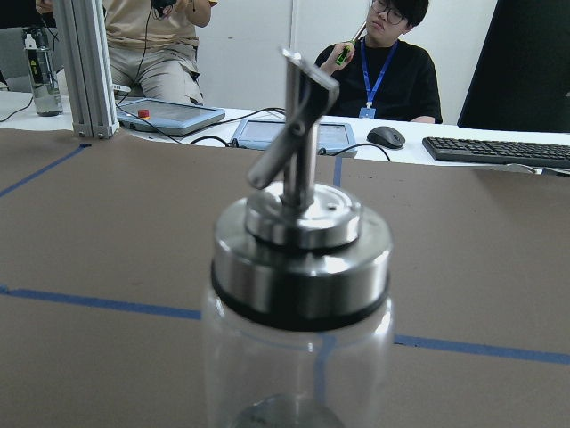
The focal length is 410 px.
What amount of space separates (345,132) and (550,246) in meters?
0.672

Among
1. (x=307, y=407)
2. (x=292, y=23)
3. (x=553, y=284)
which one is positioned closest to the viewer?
(x=307, y=407)

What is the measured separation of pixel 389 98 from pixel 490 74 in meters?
0.907

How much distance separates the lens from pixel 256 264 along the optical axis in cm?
10.0

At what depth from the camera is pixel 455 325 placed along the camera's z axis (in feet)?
1.073

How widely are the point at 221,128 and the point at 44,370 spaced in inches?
36.37

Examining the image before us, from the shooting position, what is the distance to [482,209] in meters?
0.522

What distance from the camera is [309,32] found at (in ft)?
7.732

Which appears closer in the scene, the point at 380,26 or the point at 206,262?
the point at 206,262

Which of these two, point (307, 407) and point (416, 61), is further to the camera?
point (416, 61)

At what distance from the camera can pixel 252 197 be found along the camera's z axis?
11.6cm

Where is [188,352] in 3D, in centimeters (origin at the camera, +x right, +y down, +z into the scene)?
(-6.8, 9.8, 28.9)

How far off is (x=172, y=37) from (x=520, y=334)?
66.86 inches

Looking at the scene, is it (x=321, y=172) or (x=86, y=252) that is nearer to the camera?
(x=86, y=252)

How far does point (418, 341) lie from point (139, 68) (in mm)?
1625

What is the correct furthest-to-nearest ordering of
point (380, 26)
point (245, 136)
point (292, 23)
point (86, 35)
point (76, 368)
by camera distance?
point (292, 23) > point (380, 26) > point (245, 136) > point (86, 35) > point (76, 368)

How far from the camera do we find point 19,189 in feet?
1.663

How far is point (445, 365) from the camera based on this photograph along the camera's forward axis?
0.290 metres

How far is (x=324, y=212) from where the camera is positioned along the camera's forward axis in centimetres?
10.9

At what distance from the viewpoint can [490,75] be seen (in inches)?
27.01

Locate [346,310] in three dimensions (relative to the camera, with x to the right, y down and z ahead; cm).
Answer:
(1.5, 2.4, 10.2)

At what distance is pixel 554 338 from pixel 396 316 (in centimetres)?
12.1

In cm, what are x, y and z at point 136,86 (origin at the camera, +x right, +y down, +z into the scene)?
(-61.0, -51.7, 168.2)
